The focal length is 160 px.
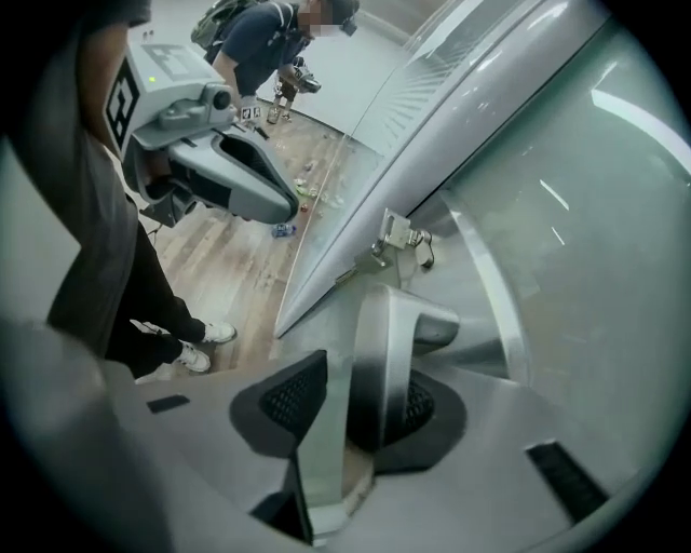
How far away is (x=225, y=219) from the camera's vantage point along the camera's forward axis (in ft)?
3.640

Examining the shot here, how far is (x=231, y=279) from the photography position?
0.970 meters

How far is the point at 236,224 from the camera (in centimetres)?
113.4

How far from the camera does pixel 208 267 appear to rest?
934 millimetres

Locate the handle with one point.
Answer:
(394, 335)

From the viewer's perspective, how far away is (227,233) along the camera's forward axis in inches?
42.30

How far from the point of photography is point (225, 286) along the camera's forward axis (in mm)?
934

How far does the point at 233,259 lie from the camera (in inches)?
40.29

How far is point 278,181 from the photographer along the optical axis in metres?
0.121
